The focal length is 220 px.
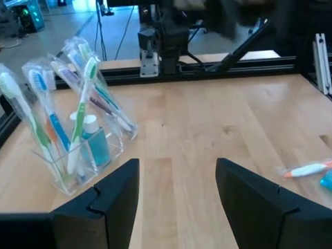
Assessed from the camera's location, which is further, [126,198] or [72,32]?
[72,32]

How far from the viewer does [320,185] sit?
1.135 ft

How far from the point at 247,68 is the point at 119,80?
36.0 centimetres

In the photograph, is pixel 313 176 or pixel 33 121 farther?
pixel 313 176

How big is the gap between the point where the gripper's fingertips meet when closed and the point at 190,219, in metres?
0.230

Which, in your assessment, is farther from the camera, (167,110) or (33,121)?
(167,110)

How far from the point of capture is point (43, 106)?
0.307 metres

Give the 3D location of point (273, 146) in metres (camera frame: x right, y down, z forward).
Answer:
(0.195, 0.040, 0.415)

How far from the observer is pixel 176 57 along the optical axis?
0.605 meters

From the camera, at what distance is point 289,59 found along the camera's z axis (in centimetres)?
64.2

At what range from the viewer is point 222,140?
1.416ft

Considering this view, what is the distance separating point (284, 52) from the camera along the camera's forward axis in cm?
69.2

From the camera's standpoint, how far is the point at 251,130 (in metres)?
0.452

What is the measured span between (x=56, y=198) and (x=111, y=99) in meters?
0.188

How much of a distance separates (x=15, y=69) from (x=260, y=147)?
328.2 centimetres

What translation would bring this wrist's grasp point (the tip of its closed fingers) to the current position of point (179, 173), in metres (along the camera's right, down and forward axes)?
(0.017, 0.062, 0.263)

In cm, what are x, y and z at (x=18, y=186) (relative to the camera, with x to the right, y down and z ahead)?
(-24.8, 10.4, 36.1)

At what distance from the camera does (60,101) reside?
56.8cm

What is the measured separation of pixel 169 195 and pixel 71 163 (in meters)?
0.156

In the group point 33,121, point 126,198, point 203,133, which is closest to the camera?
point 126,198

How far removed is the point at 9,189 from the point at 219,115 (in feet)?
1.377

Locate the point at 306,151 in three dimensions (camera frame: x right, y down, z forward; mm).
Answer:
(248, 47, 402)

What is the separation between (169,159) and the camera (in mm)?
399

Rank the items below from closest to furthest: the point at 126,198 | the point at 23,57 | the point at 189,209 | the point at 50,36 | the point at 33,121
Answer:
the point at 126,198 → the point at 33,121 → the point at 189,209 → the point at 23,57 → the point at 50,36

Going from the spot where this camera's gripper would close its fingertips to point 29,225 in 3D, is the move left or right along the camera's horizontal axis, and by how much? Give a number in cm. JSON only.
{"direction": "left", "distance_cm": 2.7}

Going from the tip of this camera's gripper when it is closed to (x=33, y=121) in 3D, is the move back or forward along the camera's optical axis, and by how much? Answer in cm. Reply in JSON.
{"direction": "forward", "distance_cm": 18.3}

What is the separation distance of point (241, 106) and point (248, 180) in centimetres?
46.2
